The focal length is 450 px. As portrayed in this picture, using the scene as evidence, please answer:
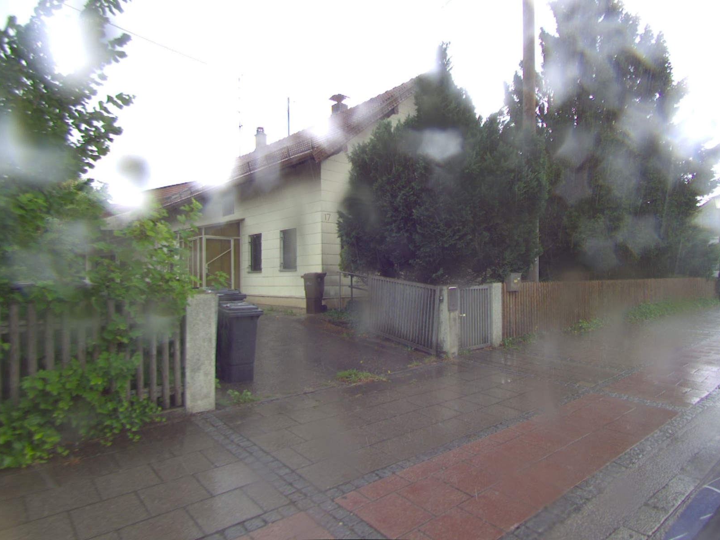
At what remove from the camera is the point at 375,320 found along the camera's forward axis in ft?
27.0

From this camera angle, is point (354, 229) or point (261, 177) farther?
point (261, 177)

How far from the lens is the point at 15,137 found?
3.61 meters

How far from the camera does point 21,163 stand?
4.16m

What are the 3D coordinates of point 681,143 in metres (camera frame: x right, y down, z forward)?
(9.64, -3.64, 13.34)

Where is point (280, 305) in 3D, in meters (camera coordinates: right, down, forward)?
(-2.02, 0.87, 11.30)

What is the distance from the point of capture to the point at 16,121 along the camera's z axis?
12.2 feet

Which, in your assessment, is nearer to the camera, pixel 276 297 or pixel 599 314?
pixel 599 314

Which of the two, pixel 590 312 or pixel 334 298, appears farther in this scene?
pixel 334 298

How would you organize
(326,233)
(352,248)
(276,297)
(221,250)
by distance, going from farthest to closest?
(221,250) → (276,297) → (326,233) → (352,248)

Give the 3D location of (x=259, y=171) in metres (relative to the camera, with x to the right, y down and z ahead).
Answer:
(-2.72, -2.56, 12.06)

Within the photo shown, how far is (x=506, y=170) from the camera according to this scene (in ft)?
24.8

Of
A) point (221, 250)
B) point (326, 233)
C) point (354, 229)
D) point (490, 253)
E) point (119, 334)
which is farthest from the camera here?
point (221, 250)

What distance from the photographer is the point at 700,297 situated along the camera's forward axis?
16.0m

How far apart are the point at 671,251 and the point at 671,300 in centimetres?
378

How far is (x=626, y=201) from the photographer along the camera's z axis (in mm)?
11877

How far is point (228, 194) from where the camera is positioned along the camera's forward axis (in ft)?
50.0

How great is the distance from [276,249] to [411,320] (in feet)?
21.8

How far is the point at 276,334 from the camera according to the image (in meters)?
8.16

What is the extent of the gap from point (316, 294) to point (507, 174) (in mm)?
5035

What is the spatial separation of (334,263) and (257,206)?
3773mm

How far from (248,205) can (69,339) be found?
10922 mm

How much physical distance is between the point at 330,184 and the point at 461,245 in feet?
16.5
